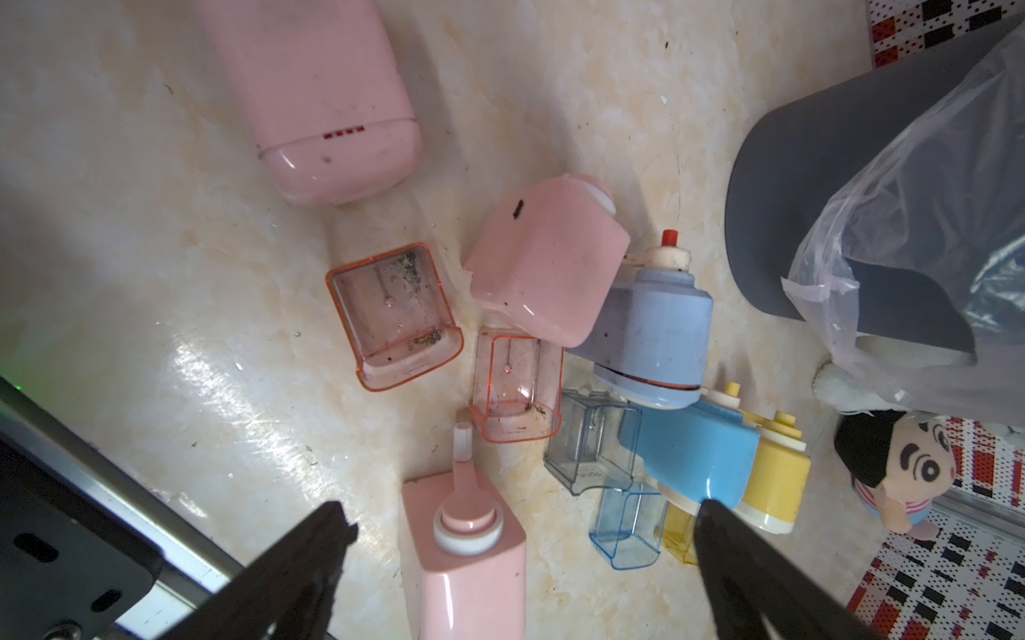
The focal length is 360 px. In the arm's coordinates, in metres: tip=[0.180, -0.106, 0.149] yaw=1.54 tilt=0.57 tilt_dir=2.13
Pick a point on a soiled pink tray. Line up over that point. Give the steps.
Soiled pink tray: at (393, 316)
Spot straight below the gripper: (409, 372)
Error right in the picture ≈ -0.007 m
Error up in the picture ≈ 0.032 m
Picture right, in the arm's axes = (cos(yaw), sin(yaw)) = (cos(1.54), sin(1.54)) = (0.031, 1.000)
Picture up, in the arm's axes = (-sin(yaw), cos(yaw)) = (-1.000, 0.031)
Move = error right * picture right + error up * picture up = -0.007 * (0.031, 1.000) + 0.032 * (-1.000, 0.031) = (-0.032, -0.006) m
Target = tip + move = (0.180, -0.106) + (-0.032, -0.006) = (0.148, -0.112) m
Distance to move = sqrt((-0.032)^2 + (-0.006)^2) = 0.033 m
Lined up already (within 0.02 m)? 0.033 >= 0.02, so no
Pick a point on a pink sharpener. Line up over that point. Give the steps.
Pink sharpener: at (465, 553)
Spot straight below the gripper: (409, 372)
Error right in the picture ≈ 0.009 m
Error up in the picture ≈ -0.066 m
Picture right, in the arm's axes = (cos(yaw), sin(yaw)) = (cos(1.54), sin(1.54)) = (0.031, 1.000)
Picture up, in the arm's axes = (-sin(yaw), cos(yaw)) = (-1.000, 0.031)
Move = error right * picture right + error up * picture up = 0.009 * (0.031, 1.000) + (-0.066) * (-1.000, 0.031) = (0.066, 0.007) m
Target = tip + move = (0.180, -0.106) + (0.066, 0.007) = (0.246, -0.099) m
Distance to move = sqrt(0.066^2 + 0.007^2) = 0.066 m
Lined up already (within 0.02 m)? 0.066 >= 0.02, so no
